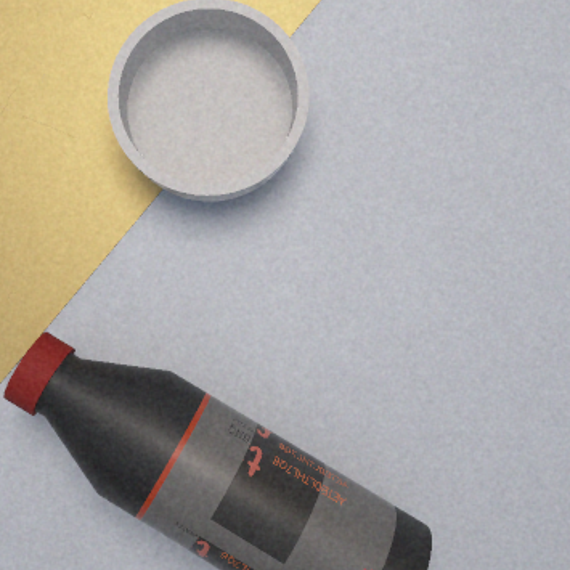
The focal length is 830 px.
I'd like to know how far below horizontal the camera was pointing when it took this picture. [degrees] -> 86
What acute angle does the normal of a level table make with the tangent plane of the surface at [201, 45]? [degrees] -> 90
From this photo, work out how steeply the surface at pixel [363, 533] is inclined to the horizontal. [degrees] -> 35
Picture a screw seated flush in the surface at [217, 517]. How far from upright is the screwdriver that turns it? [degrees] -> 13
